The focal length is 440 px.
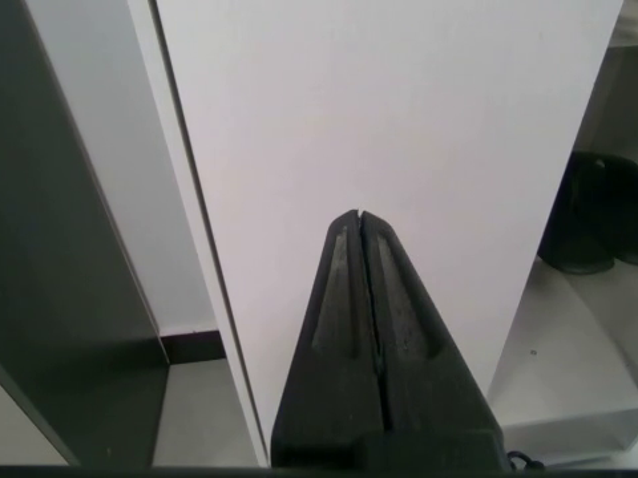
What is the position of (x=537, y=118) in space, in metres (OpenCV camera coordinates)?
(0.148, -0.081, 0.288)

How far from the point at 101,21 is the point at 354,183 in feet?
1.249

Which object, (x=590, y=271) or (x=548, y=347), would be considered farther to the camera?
(x=548, y=347)

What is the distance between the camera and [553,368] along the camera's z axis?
1.959ft

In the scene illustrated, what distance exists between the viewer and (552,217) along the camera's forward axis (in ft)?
1.600

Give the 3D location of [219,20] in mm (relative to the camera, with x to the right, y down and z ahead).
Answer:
(-53, -117, 233)

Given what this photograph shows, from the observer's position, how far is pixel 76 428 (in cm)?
48.0

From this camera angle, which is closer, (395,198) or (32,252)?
(395,198)

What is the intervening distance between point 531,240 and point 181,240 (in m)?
0.498

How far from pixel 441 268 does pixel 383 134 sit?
5.43 inches

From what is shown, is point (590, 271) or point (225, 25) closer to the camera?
point (225, 25)

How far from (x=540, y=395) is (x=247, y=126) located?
534mm

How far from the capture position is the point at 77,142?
55.8cm

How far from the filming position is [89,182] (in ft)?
1.905

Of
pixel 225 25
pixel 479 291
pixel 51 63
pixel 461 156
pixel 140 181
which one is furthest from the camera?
pixel 140 181

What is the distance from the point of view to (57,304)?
1.554 ft

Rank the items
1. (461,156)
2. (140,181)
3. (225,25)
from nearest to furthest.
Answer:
1. (225,25)
2. (461,156)
3. (140,181)

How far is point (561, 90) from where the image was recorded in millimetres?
278

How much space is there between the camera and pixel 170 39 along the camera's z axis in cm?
23.6

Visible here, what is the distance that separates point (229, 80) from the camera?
0.253 meters

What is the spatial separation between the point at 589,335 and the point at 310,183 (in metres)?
0.558

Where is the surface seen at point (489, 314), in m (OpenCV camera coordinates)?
(0.162, 0.071, 0.405)

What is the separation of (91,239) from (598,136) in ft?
2.375
